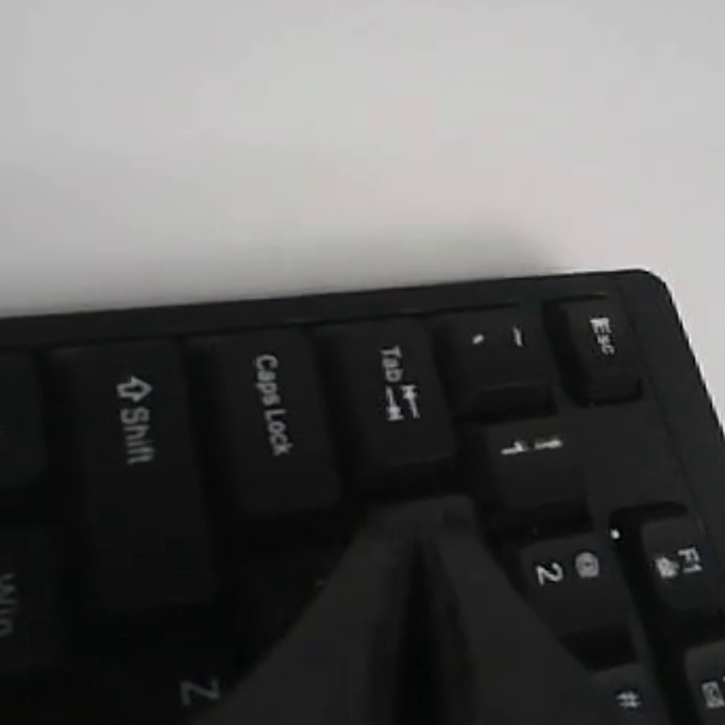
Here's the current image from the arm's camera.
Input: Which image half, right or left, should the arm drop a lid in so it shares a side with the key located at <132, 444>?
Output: left
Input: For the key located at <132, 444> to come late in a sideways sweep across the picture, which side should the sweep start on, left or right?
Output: right
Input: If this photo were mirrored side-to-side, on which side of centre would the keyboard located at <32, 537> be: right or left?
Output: right
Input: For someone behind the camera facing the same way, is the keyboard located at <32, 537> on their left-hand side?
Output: yes
